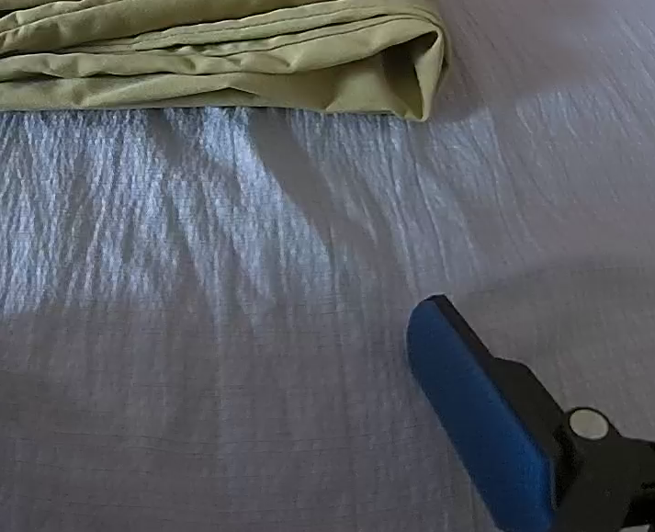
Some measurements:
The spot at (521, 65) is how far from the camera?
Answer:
about 19.5cm
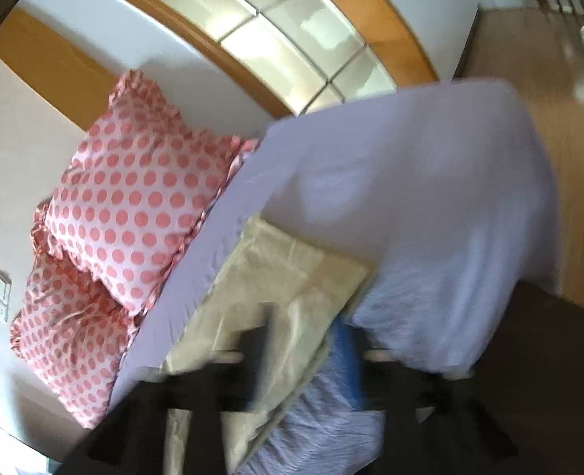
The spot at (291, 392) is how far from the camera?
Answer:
about 12.7cm
